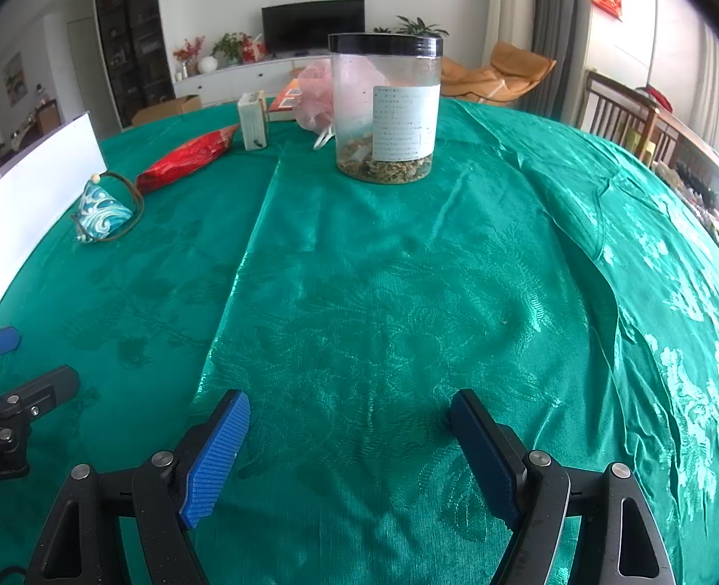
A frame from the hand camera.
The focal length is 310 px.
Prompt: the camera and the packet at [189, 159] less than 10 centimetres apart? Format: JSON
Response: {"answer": false}

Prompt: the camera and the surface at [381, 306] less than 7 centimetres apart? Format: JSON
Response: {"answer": false}

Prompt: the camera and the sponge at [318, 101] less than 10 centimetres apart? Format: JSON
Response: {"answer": false}

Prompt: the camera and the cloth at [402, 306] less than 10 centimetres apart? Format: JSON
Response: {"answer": false}

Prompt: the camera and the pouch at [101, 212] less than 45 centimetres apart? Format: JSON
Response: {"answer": true}

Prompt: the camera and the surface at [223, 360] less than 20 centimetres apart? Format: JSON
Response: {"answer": true}

